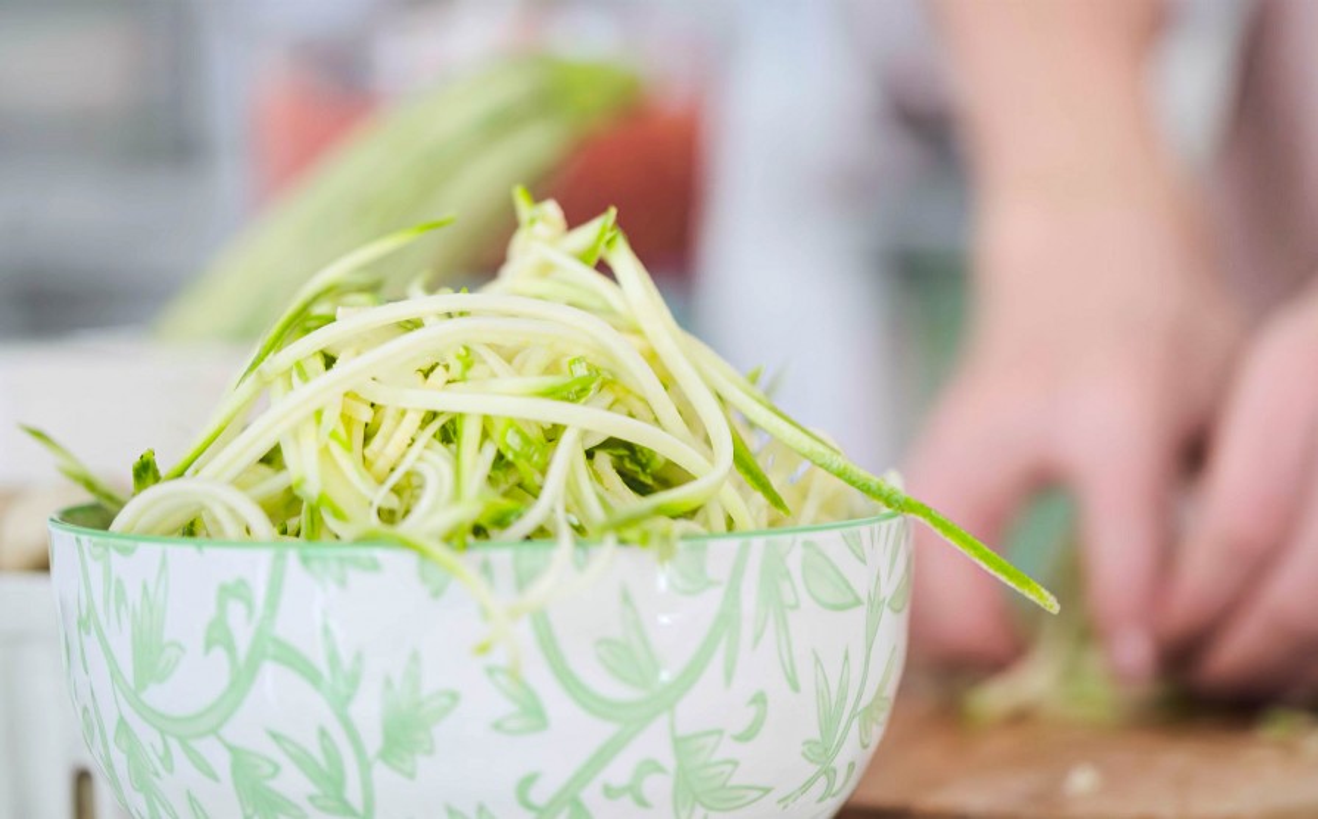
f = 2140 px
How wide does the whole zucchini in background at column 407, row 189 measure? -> 4.8 cm
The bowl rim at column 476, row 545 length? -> 14.0 cm
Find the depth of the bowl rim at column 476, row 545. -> 32.8 cm
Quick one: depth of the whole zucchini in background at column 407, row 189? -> 58.9 cm
